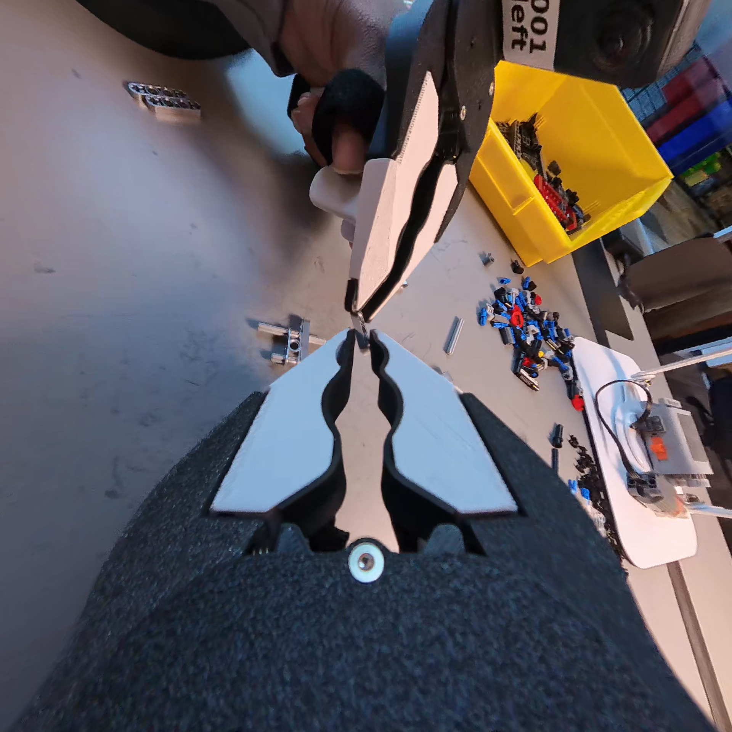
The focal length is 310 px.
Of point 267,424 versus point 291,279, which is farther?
point 291,279

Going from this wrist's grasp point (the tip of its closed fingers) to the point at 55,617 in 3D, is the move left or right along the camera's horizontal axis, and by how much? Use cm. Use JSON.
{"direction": "left", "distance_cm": 10.5}

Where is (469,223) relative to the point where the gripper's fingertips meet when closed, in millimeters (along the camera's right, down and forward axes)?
(107, -133, 166)

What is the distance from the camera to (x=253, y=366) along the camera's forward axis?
0.535ft

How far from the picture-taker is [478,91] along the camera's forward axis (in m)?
0.162

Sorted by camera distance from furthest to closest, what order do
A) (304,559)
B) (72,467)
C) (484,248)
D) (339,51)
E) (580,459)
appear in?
(484,248) → (580,459) → (339,51) → (72,467) → (304,559)

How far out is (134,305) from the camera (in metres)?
0.145

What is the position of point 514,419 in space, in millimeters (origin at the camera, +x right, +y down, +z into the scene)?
(123, 44, 256)

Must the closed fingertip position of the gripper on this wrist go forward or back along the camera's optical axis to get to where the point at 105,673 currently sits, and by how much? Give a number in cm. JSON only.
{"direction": "back", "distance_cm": 11.2}

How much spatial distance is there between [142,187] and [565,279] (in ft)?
1.437

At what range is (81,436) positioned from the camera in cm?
12.1

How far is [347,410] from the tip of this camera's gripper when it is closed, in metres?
0.052

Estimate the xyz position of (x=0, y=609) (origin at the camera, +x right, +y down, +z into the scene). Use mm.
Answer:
(-118, 78, 99)

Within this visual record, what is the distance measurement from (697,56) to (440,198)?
220.56 inches

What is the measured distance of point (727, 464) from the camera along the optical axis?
55.18 inches

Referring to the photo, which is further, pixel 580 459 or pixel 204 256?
pixel 580 459

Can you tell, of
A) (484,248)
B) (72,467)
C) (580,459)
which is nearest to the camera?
(72,467)

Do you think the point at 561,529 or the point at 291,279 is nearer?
the point at 561,529

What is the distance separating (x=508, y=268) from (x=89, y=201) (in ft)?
1.112

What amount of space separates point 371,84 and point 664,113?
575.5cm

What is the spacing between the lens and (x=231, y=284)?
171mm

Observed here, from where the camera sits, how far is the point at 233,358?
16.0cm

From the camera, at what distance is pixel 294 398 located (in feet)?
0.307

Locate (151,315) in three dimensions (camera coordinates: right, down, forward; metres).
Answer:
(-0.103, -0.024, 0.147)

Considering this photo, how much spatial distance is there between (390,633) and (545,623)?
2.3 cm

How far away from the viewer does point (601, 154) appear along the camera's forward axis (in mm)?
452

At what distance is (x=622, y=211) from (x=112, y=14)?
45.5 cm
